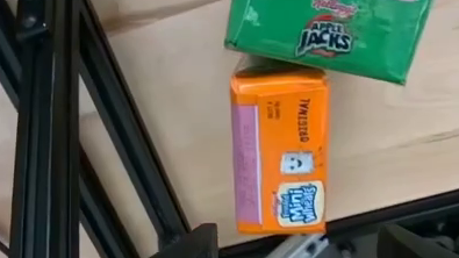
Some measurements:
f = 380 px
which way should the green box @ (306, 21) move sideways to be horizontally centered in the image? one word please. left
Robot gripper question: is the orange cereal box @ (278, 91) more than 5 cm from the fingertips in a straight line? yes
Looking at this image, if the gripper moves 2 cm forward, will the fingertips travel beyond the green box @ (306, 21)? no
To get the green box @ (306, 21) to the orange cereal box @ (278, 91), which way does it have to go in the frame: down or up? down
